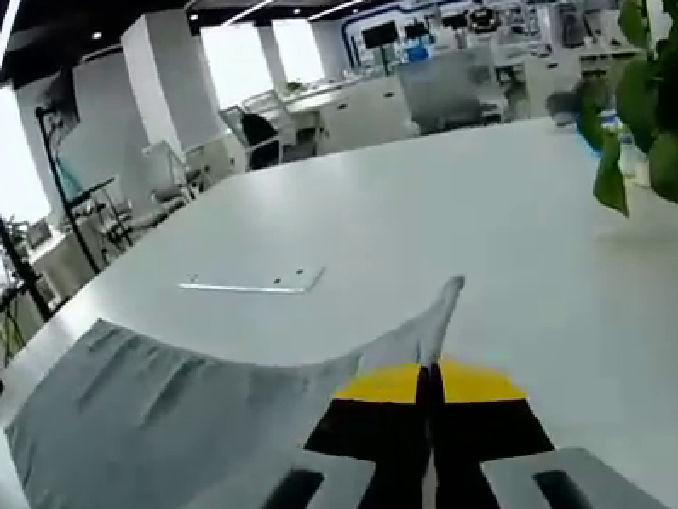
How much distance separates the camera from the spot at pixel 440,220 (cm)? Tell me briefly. The spot at pixel 440,220 sits about 48 centimetres away.
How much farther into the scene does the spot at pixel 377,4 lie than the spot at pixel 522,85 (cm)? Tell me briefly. The spot at pixel 377,4 is farther by 310 centimetres.
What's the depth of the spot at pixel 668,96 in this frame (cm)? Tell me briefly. Close to 17 centimetres.
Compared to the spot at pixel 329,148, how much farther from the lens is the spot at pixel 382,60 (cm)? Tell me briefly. About 232 centimetres further away.
